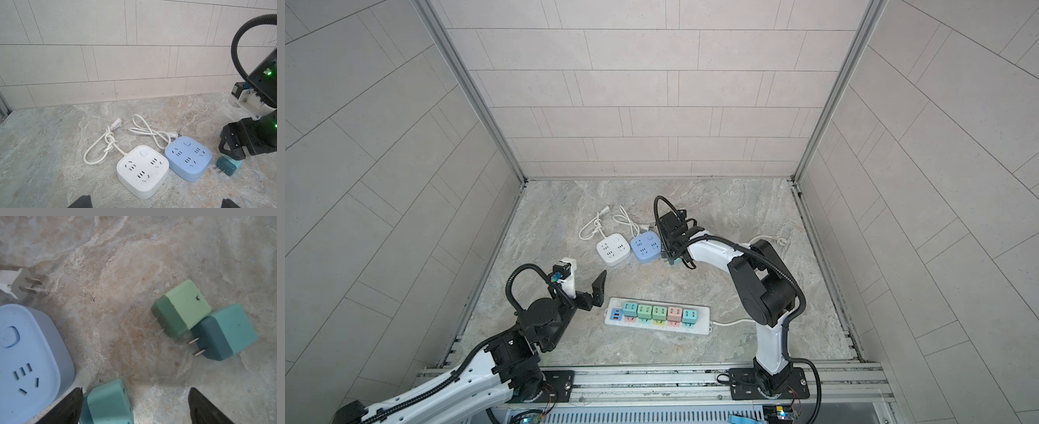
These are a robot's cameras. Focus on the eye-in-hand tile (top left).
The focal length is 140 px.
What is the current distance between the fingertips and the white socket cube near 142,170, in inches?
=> Roughly 8.3 inches
